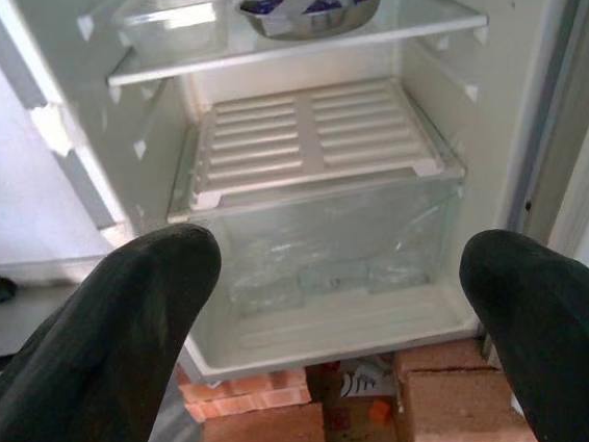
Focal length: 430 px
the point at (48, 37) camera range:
324 millimetres
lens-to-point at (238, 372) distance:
614 millimetres
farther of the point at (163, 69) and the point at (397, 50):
the point at (397, 50)
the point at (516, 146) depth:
392 millimetres
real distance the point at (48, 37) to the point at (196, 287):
319 millimetres
